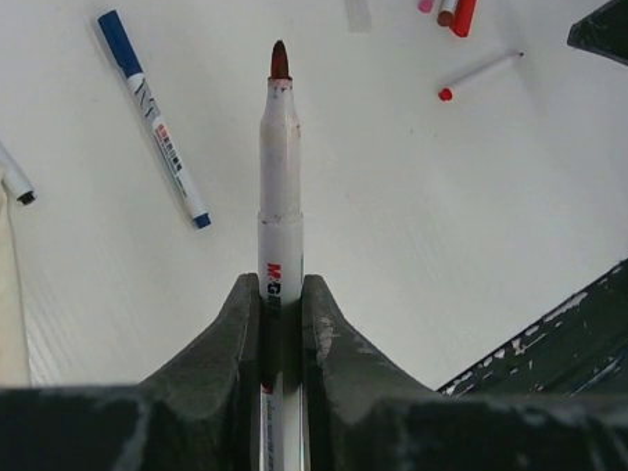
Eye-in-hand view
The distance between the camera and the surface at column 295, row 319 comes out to 12.2 centimetres.
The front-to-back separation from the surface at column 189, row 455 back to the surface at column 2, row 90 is 24.6 centimetres.
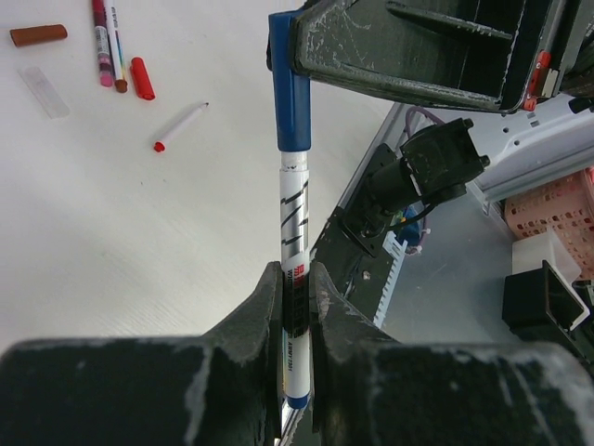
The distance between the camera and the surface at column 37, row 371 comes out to 3.2 centimetres.
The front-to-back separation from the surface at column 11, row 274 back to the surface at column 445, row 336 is 28.2 centimetres.
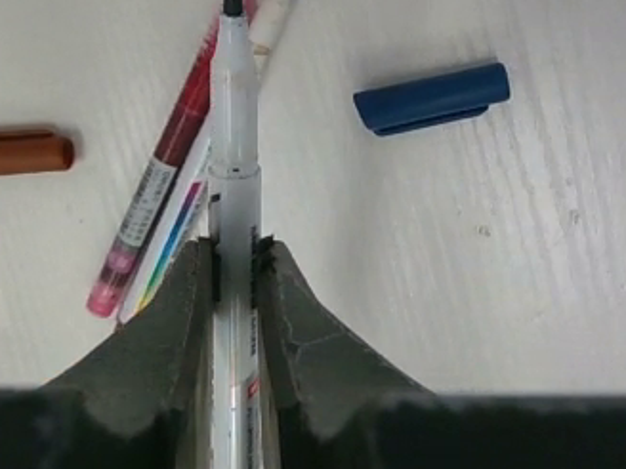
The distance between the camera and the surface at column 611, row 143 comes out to 21.4 centimetres.
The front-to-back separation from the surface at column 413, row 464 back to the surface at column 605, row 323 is 19.6 centimetres.
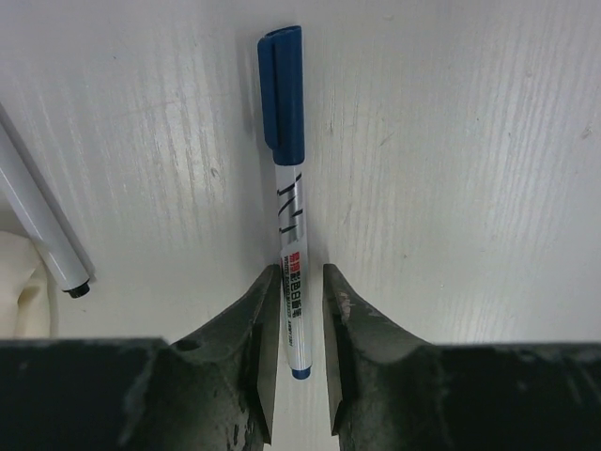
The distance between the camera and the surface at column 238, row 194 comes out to 13.4 centimetres.
